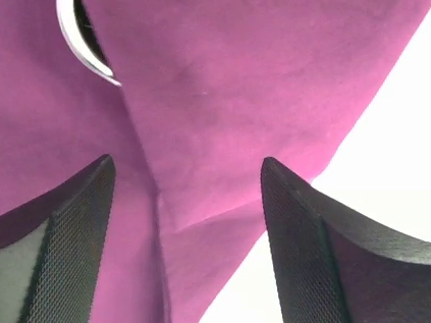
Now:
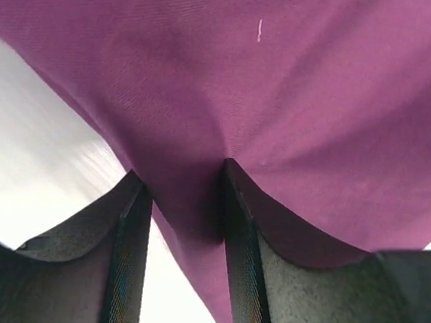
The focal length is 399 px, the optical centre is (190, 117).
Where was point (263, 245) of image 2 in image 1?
on the gripper
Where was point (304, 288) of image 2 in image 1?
on the gripper
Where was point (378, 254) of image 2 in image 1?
on the gripper
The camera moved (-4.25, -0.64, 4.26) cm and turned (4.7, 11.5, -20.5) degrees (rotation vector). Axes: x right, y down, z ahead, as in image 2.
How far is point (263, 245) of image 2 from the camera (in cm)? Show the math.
In image 1: it moves with the camera, so can't triangulate
Estimated depth ≈ 7.7 cm
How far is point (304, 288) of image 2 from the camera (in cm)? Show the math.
In image 1: it moves with the camera, so can't triangulate
Estimated depth ≈ 4.5 cm
